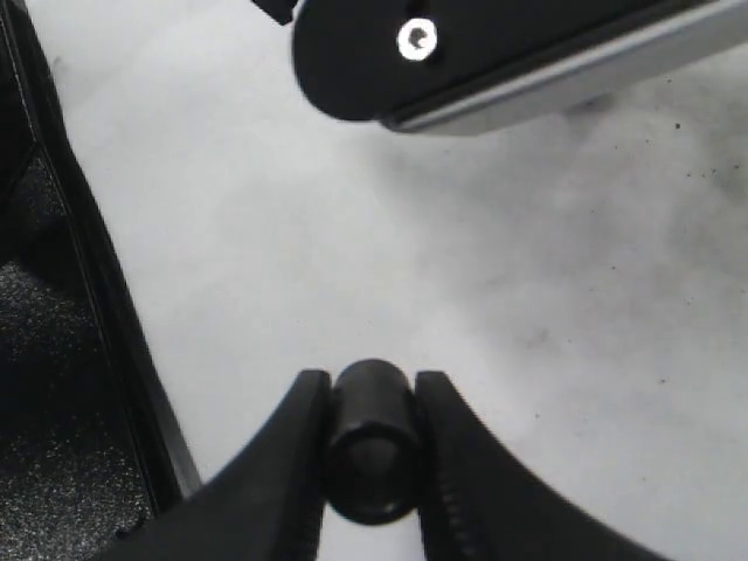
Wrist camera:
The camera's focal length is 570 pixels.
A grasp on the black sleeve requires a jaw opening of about 16 millimetres.
